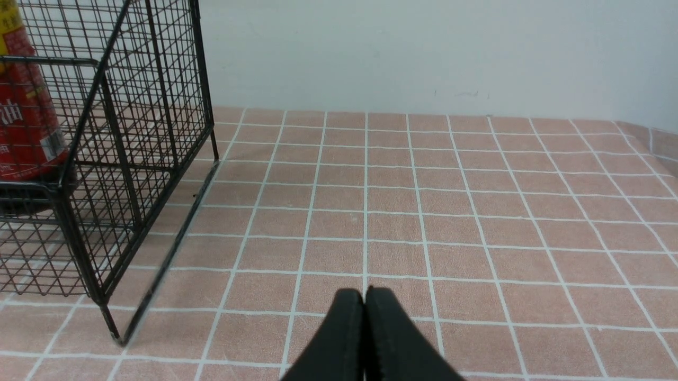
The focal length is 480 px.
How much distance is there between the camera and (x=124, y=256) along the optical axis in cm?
31.0

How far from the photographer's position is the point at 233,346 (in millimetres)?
297

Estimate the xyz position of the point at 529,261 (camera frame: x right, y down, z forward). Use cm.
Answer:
(13.7, 4.7, 36.6)

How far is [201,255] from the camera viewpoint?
0.365 m

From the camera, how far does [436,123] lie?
56.0cm

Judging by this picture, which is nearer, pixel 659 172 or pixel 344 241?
pixel 344 241

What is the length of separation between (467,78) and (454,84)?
0.016m

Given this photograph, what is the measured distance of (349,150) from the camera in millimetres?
504

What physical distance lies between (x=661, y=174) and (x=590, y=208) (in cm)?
11.1

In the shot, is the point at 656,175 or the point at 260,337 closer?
the point at 260,337

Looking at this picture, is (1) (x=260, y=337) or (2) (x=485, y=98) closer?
(1) (x=260, y=337)

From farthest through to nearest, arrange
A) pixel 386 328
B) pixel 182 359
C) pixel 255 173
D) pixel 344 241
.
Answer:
1. pixel 255 173
2. pixel 344 241
3. pixel 182 359
4. pixel 386 328

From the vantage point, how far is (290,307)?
12.79 inches

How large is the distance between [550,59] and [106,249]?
0.479 meters

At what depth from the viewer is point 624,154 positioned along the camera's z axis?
1.659 feet

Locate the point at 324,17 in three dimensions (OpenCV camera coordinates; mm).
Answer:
(-27, -196, 518)

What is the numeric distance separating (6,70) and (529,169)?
429 millimetres

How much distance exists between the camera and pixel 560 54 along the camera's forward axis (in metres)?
0.530

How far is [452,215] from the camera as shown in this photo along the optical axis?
41.2 cm

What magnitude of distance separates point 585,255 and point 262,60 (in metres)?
0.387

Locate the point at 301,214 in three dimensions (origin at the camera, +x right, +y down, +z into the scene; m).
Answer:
(-0.041, 0.013, 0.412)

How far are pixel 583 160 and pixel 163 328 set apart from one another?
42.2 centimetres

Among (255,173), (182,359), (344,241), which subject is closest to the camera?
(182,359)
